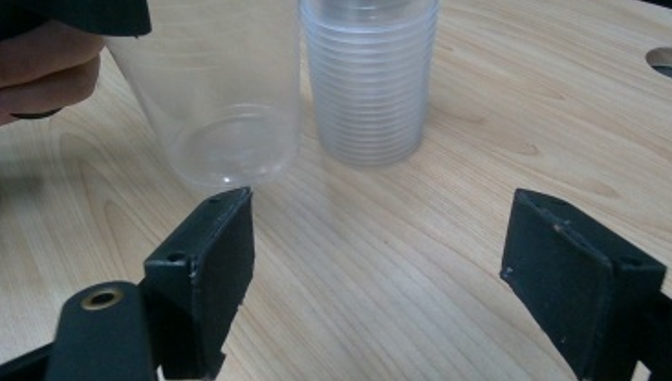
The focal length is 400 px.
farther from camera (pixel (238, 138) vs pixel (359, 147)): pixel (359, 147)
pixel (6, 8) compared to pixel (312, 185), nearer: pixel (6, 8)
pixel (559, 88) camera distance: 0.296 m
